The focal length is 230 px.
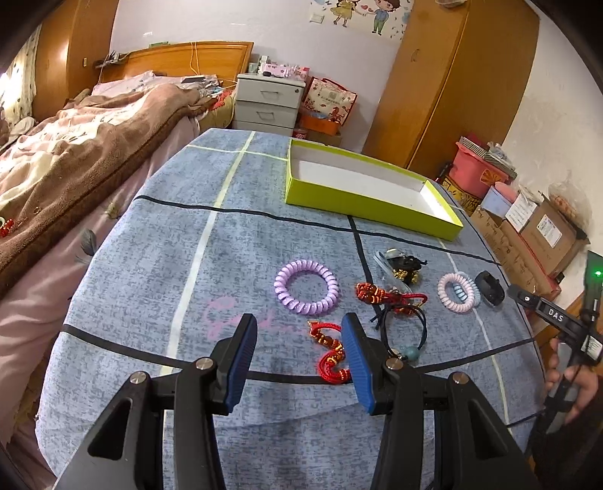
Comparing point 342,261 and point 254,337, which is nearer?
point 254,337

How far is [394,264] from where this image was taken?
0.221 metres

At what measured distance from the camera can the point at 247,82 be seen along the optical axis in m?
1.000

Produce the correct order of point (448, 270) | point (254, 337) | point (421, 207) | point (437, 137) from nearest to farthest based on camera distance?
point (254, 337) < point (448, 270) < point (421, 207) < point (437, 137)

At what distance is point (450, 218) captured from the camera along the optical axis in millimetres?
322

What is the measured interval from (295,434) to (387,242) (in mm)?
220

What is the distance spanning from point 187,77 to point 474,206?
194.6 cm

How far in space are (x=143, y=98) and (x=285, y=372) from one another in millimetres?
1191

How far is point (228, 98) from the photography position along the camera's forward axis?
1096 millimetres

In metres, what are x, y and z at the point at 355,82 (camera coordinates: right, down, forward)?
(0.435, -1.343, 1.344)

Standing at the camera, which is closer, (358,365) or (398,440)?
(398,440)

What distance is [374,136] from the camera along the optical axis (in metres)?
1.508

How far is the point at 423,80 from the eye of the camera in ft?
2.706

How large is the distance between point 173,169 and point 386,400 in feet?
1.092

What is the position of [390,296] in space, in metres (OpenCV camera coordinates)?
(0.081, 0.032, 0.190)

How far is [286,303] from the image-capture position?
171 millimetres

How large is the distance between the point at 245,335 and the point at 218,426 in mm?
66

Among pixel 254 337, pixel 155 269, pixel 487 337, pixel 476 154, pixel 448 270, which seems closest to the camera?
pixel 254 337

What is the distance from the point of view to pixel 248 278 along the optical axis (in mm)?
184

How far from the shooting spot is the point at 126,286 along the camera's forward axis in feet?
0.469

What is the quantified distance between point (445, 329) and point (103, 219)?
58.3 cm

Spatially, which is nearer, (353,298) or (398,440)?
(398,440)

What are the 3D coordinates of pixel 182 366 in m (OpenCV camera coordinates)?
(-0.072, 0.067, 0.121)
